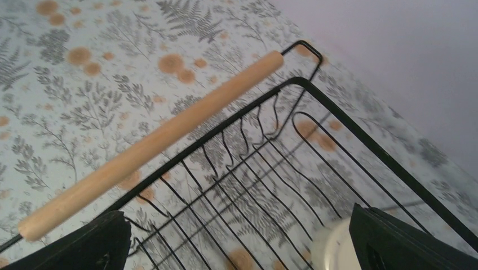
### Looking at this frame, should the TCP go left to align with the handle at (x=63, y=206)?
yes

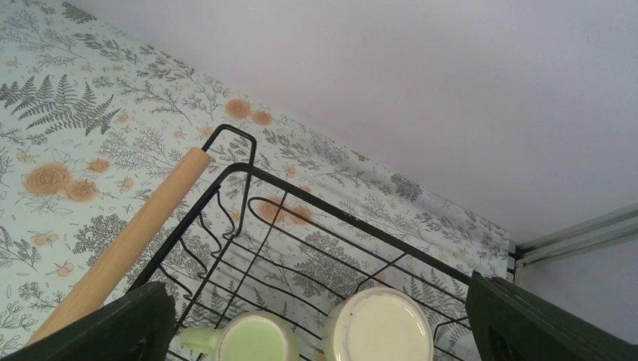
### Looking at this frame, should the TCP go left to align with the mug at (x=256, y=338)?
yes

